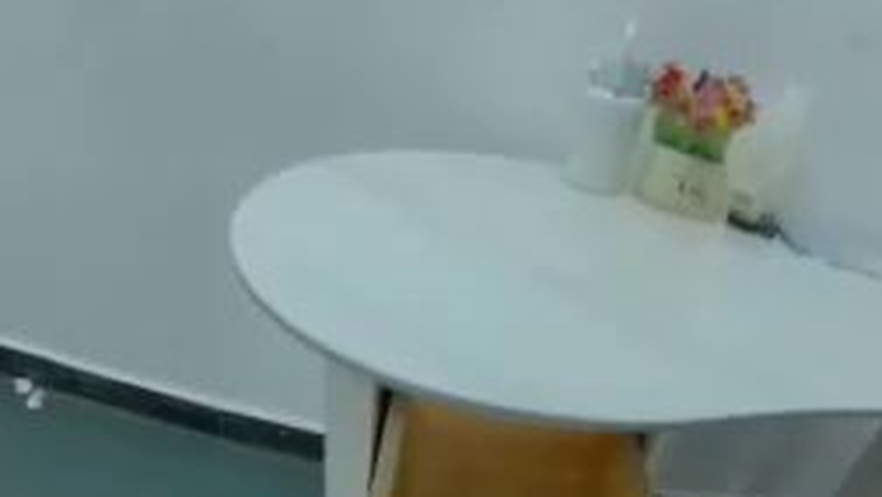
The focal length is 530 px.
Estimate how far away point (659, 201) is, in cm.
70.2
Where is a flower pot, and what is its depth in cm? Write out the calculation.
Pixel: (680, 183)
Edges: (645, 170), (725, 196)
Apparent size = √((725 - 645)² + (196 - 170)²) = 84 px
Real size ≈ 11.7 cm
Distance = focal length · real size / apparent size = 530 · 11.7 / 84 = 73.8 cm
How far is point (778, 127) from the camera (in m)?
0.729
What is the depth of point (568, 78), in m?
0.753
